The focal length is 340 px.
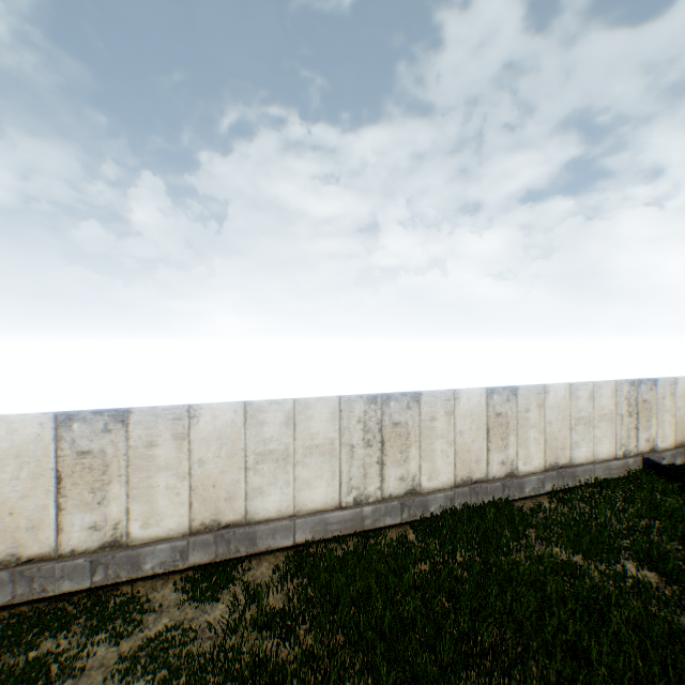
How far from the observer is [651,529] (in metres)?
9.61

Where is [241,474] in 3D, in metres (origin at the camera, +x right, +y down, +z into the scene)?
(-2.42, 3.16, 8.19)

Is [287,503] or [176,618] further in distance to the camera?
[287,503]

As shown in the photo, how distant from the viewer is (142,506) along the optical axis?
7.47 metres

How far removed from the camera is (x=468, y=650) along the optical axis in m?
5.66

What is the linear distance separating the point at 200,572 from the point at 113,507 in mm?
2377

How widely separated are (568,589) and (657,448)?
35.4ft

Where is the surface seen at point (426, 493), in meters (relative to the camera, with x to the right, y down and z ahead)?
(2.45, 4.41, 9.98)

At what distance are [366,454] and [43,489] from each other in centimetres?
710

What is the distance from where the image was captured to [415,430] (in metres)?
9.87

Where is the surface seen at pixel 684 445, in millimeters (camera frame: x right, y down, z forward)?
(14407, 4351, 14430)

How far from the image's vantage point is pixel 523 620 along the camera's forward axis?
6.01 meters

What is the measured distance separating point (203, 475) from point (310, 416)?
2.80 metres

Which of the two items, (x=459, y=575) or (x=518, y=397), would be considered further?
(x=518, y=397)

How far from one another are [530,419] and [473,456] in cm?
254

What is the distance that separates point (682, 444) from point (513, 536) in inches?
446

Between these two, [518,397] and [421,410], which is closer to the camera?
[421,410]

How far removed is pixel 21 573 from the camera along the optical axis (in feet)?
22.0

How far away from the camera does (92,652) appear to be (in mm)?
5793

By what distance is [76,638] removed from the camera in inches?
239

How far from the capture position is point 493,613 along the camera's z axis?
21.0 ft

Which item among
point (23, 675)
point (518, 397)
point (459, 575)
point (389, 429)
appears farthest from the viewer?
point (518, 397)

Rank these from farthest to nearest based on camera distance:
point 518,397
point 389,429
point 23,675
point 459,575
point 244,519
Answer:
point 518,397 → point 389,429 → point 244,519 → point 459,575 → point 23,675
